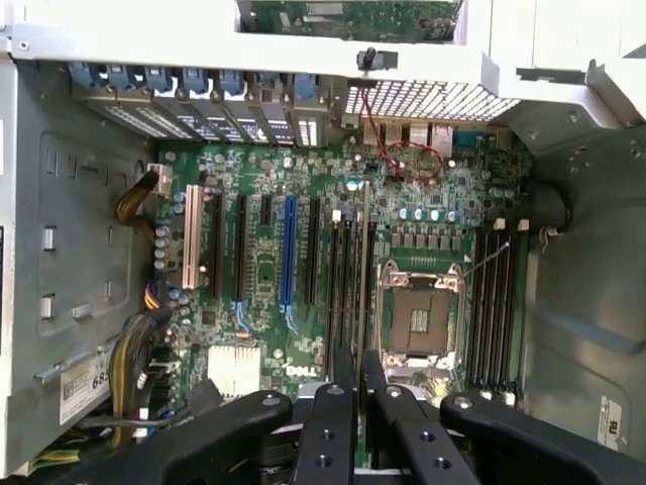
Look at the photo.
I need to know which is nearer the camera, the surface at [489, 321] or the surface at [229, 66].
Closer: the surface at [229, 66]

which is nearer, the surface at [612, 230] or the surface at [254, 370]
Closer: the surface at [612, 230]

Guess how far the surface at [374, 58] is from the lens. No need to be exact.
The depth is 18 centimeters.

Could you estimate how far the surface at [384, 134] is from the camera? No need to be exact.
The camera is 33 centimeters from the surface at [384, 134].

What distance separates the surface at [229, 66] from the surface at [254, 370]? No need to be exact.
Straight line: 25 centimeters.

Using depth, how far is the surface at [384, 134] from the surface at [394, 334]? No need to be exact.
Estimated: 17 centimeters.

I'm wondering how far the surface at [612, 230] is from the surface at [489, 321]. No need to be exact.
Just about 13 centimeters.

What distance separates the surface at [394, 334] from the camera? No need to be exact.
34 centimeters or so.

